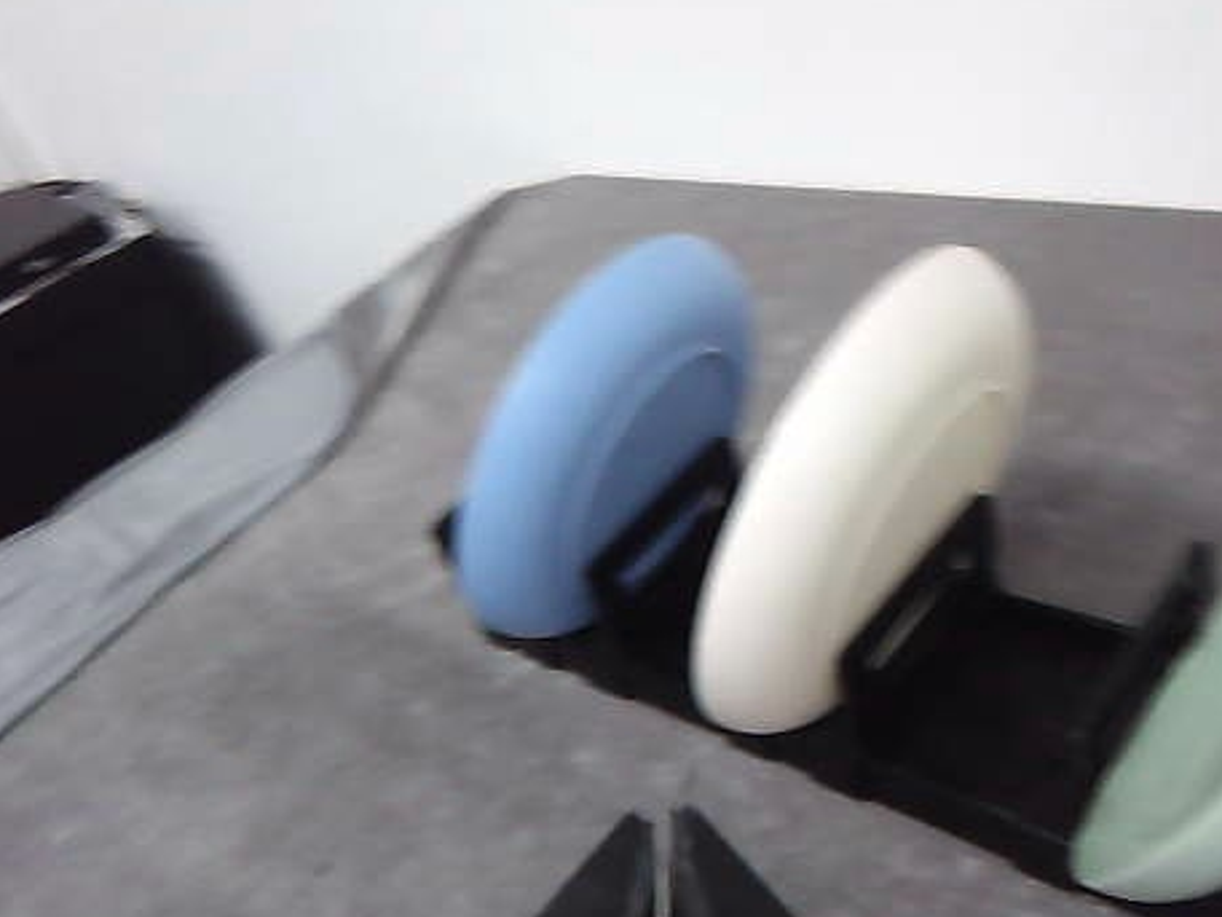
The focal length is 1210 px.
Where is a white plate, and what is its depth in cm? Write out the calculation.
Location: (893, 430)
Endpoints: (698, 703), (1010, 276)
Size in the image = √((1010 − 698)² + (703 − 276)²) = 529 px
Actual size ≈ 18.2 cm
Depth = focal length × actual size ÷ size in the image = 1210 × 18.2 ÷ 529 = 41.6 cm
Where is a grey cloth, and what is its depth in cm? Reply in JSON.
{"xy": [269, 832], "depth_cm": 57.1}
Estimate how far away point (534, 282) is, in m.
0.969
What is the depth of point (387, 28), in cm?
116.4
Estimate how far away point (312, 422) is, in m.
0.885
